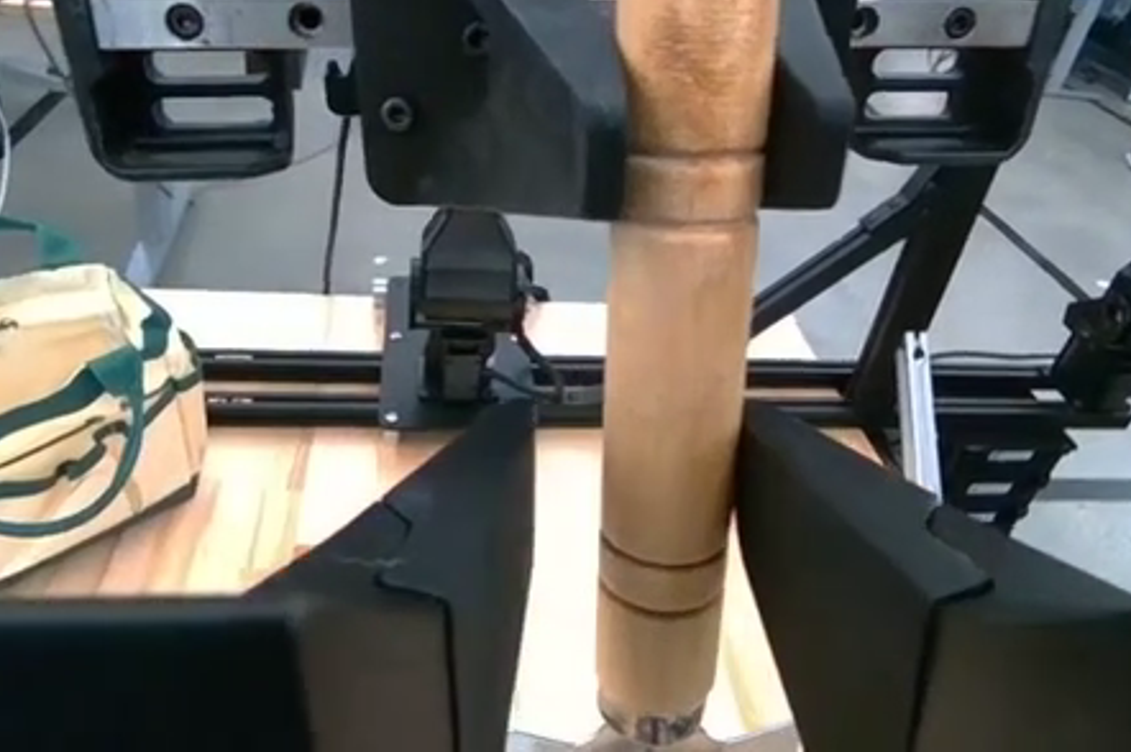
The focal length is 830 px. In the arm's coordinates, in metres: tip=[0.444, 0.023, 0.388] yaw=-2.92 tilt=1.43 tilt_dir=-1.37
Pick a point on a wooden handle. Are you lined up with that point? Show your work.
Wooden handle: pixel (671, 292)
Where the gripper would land if lowered straight down: (638, 443)
Offset right in the image ~ -0.001 m
Offset up in the image ~ -0.010 m, after correcting for the viewing angle (in raw pixels, the point is above the landing spot)
Image right, in the arm's axes = (cos(yaw), sin(yaw)) = (cos(-2.92), sin(-2.92)) = (-0.976, -0.220)
Image up, in the arm's axes = (-sin(yaw), cos(yaw)) = (0.220, -0.976)
Move = offset right * image right + offset up * image up = -0.001 * (-0.976, -0.220) + (-0.010) * (0.220, -0.976) = (-0.001, 0.010) m
Goal = tip + move = (0.444, 0.023) + (-0.001, 0.010) = (0.443, 0.033) m
Length of the move = sqrt((-0.001)**2 + 0.010**2) = 0.010 m
Lined up (within 0.02 m)? 0.010 < 0.02, so yes
